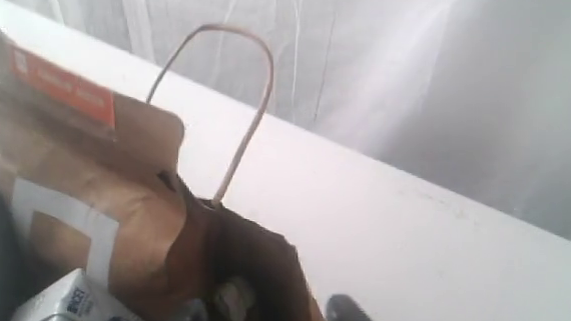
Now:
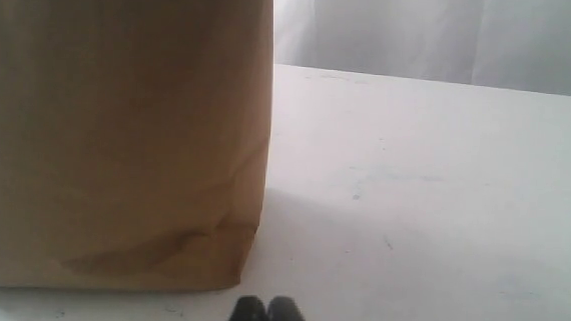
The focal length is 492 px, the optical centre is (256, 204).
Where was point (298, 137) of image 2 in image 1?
[379, 310]
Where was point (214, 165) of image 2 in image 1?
out of view
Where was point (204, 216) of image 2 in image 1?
out of view
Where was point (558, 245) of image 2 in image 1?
out of view
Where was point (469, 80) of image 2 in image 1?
out of view
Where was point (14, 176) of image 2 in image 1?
out of view
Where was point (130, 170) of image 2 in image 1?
out of view
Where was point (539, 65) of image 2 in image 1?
out of view
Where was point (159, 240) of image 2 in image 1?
out of view
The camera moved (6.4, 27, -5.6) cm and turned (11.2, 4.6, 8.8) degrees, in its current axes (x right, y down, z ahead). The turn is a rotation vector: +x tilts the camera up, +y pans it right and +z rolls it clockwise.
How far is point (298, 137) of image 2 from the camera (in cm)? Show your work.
Match in image 1: (379, 310)
Lens distortion: small
Without the rotation = (379, 310) rotated by (-11.2, -4.6, -8.8) degrees = (367, 395)
Shift in y = 395 - 137 = 258 px
Pixels from centre = 395 - 204 = 191 px
Depth = (focal length * move down - pixels from centre * move ahead) / shift = (492 * 27 - 191 * (-5.6)) / 258 = (13284 - (-1069.6)) / 258 = 14353.6 / 258 = 55.6 cm
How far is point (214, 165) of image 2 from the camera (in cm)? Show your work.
Match in image 1: out of view, so can't triangulate
Depth ~ 27.9 cm
